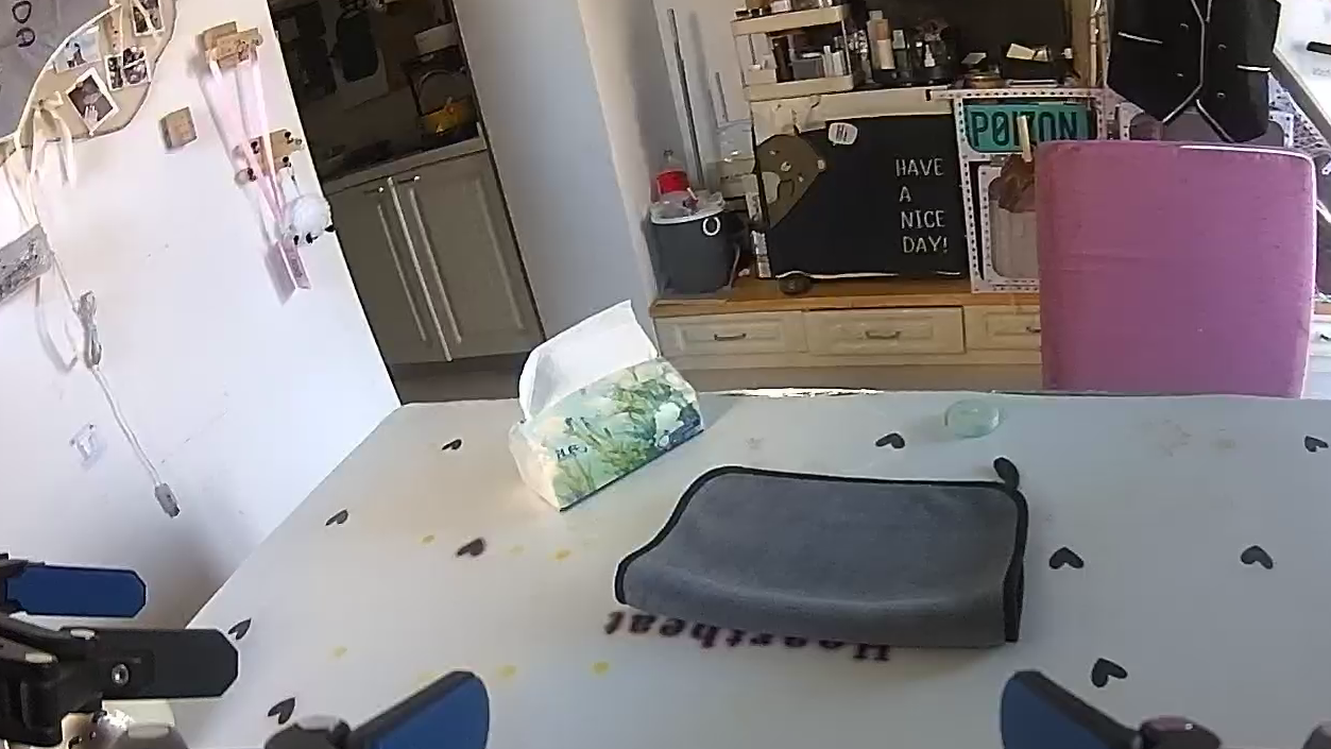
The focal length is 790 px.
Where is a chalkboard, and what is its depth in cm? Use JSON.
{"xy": [884, 213], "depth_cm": 215.2}
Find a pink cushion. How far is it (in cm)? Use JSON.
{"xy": [1173, 251], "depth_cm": 166.4}
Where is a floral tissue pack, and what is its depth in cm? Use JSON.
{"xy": [607, 404], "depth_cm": 73.1}
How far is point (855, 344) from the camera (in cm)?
232.7
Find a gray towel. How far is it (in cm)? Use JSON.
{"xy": [890, 562], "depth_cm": 57.4}
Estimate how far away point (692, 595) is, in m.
0.567
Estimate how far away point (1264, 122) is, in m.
1.532
